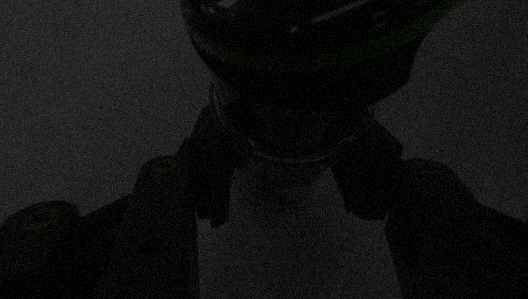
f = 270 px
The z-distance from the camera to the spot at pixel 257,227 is 130 millimeters.
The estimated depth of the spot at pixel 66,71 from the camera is 164 millimeters.
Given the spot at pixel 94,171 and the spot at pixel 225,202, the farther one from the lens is the spot at pixel 94,171.
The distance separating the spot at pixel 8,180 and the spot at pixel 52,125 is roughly 34 millimeters.
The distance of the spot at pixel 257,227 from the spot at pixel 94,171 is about 90 millimeters.
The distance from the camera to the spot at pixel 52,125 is 150 millimeters.
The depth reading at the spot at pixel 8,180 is 137 millimeters.
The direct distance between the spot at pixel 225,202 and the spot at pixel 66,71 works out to 152 millimeters.
